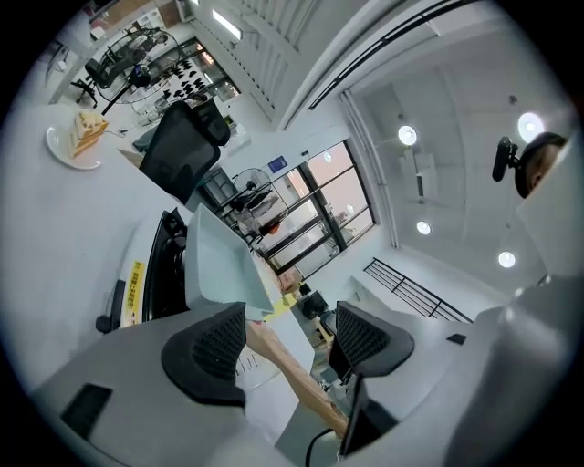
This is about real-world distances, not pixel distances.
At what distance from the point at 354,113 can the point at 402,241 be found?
5560 millimetres

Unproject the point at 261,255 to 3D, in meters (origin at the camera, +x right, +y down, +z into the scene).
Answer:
(-0.983, 0.724, 4.252)

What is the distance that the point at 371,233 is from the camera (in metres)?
5.175

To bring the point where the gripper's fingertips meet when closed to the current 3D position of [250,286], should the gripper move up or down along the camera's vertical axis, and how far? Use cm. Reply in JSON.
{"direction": "down", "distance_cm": 5.8}

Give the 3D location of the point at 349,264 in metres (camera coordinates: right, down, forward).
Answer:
(2.330, 1.302, 5.277)

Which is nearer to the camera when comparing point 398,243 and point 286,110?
point 286,110

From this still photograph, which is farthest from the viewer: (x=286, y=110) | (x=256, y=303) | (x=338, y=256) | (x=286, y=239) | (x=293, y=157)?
(x=338, y=256)

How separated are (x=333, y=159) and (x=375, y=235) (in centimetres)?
352.8

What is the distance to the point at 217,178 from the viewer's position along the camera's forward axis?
2952mm

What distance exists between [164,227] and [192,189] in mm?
846

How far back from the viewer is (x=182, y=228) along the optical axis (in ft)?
0.713

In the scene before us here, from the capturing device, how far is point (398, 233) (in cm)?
531.1

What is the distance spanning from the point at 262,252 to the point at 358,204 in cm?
395.4

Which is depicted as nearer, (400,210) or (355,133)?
(355,133)

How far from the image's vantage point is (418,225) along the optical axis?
3857mm

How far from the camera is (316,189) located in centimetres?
417.5

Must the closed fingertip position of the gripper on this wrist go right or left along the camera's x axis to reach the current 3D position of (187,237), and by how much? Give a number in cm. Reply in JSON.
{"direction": "left", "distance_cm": 17.1}

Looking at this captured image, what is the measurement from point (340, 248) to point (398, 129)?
4657mm

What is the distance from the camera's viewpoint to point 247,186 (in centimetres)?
264.7

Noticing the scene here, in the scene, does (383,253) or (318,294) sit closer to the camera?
(318,294)

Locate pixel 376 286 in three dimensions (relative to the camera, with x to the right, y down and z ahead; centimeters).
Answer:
(311.1, 200.6, 446.1)

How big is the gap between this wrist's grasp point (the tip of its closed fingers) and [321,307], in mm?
4914

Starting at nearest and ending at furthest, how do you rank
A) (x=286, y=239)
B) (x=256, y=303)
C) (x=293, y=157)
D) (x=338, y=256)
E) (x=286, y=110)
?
(x=256, y=303)
(x=286, y=110)
(x=293, y=157)
(x=286, y=239)
(x=338, y=256)

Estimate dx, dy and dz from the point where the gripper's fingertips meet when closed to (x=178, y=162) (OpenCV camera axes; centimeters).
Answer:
(-67.2, -46.3, 50.2)

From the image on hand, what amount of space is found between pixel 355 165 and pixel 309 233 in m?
2.968

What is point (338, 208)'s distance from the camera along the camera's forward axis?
4708 millimetres

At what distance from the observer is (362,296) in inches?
216.93
